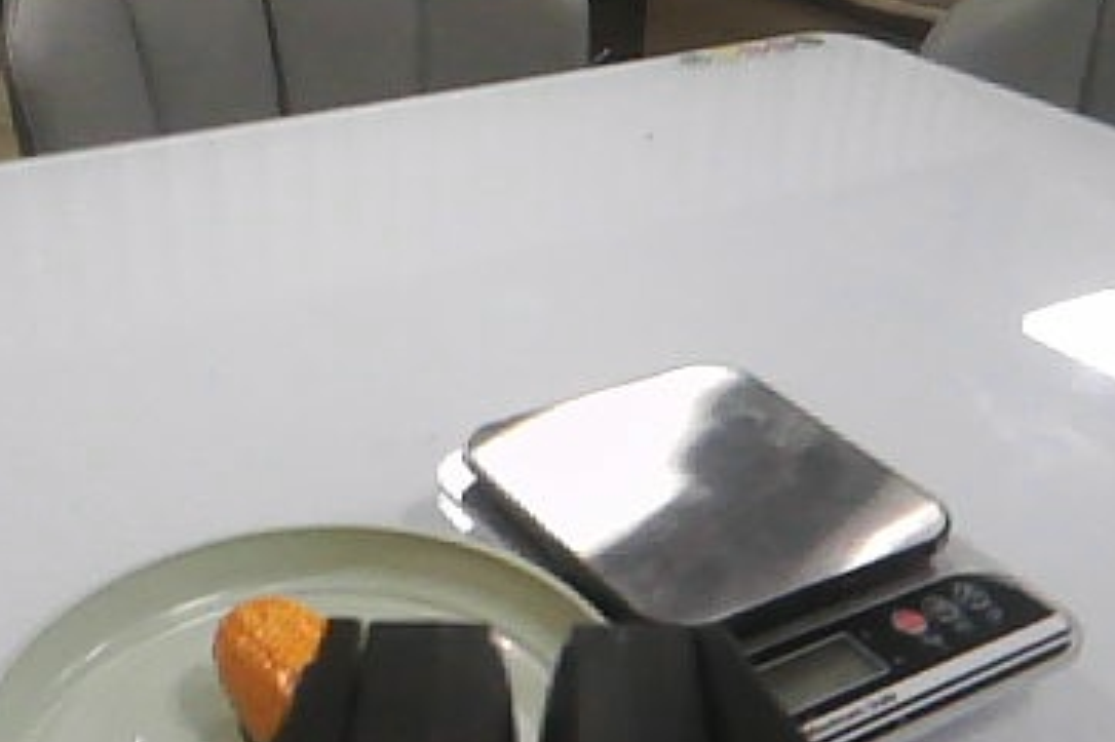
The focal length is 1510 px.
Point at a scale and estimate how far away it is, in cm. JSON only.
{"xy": [685, 494], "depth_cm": 54.0}
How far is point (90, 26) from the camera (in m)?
1.149
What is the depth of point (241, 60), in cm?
127.9
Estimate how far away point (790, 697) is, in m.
0.467
